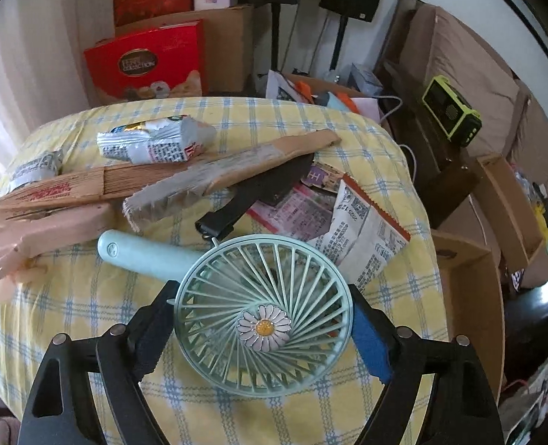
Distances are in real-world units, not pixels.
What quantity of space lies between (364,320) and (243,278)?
5.6cm

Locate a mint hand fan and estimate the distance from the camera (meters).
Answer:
[263,317], 0.095 meters

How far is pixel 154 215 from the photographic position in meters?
0.126

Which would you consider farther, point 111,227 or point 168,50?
point 168,50

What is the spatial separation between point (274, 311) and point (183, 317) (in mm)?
42

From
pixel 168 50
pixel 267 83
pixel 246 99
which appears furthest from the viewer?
pixel 267 83

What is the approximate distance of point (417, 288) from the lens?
0.147 metres

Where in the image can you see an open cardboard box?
[467,309]

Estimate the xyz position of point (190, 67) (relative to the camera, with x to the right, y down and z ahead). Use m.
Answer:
(-0.193, -0.370, 0.422)

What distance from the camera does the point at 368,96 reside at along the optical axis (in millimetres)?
594

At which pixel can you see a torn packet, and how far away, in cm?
(363, 232), 13.2 cm

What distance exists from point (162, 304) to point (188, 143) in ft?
0.295

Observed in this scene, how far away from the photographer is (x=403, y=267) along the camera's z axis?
6.12 inches

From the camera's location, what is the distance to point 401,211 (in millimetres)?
179

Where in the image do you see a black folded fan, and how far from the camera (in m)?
(263, 195), 0.154 m

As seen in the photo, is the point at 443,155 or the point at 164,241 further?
the point at 443,155

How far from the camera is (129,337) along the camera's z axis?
6.3 cm

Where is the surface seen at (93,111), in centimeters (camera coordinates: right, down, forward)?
(-25.9, -16.3, 22.0)

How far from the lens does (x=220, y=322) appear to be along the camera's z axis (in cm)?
9.5

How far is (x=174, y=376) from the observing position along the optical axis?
10.1cm

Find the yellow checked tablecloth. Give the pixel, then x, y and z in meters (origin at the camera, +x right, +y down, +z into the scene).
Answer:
[82,309], at (-0.133, 0.062, 0.108)

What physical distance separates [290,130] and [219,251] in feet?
0.564
